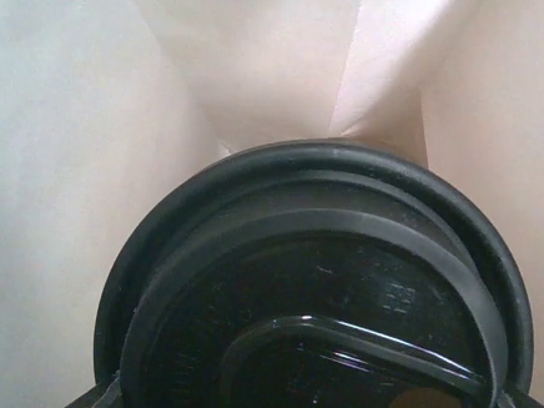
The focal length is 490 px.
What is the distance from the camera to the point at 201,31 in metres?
0.289

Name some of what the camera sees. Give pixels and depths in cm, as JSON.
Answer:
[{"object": "lidded takeout coffee", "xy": [317, 303], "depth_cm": 8.1}]

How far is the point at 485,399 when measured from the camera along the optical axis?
3.08 inches

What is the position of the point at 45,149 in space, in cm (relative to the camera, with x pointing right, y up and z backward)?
(-10.1, 2.4, -22.2)

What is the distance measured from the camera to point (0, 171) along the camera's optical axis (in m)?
0.209

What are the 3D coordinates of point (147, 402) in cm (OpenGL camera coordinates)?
(-2.2, -3.5, -8.5)

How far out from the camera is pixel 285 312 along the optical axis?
8.2cm

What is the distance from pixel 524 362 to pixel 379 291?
37 mm

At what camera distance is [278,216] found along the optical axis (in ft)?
0.257

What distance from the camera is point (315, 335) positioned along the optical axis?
8.0cm

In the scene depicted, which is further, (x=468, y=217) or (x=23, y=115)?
(x=23, y=115)

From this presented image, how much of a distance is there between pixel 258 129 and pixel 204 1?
0.079 metres

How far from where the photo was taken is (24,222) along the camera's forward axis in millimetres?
211

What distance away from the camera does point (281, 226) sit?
7.8 centimetres

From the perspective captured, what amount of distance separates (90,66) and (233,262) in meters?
0.197

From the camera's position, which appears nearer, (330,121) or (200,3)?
(200,3)
